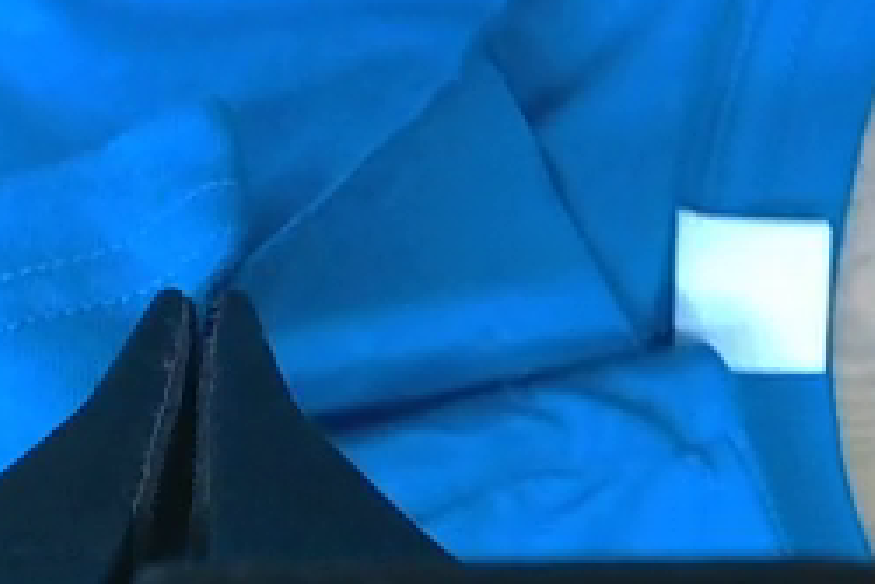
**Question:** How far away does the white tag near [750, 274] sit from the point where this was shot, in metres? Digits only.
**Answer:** 0.218

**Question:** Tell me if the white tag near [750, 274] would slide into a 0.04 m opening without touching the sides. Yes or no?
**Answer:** Yes.

